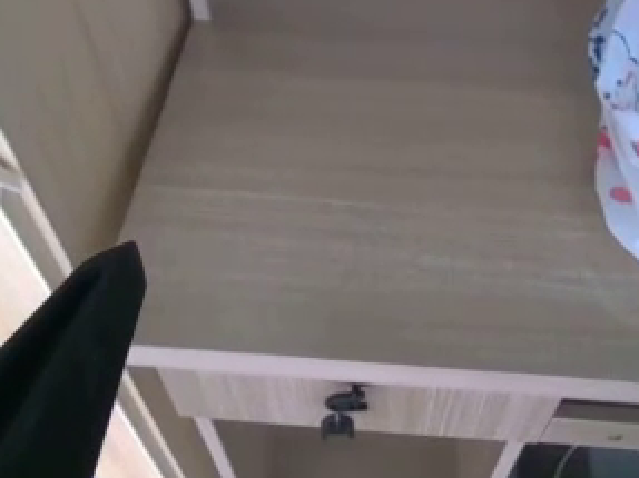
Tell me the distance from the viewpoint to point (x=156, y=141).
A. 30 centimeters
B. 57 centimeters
B. 57 centimeters
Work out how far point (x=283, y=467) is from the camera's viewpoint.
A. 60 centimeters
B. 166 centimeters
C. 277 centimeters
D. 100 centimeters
D. 100 centimeters
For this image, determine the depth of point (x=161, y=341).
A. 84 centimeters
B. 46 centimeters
B. 46 centimeters
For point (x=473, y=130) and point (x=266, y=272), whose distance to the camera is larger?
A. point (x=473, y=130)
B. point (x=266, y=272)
A. point (x=473, y=130)
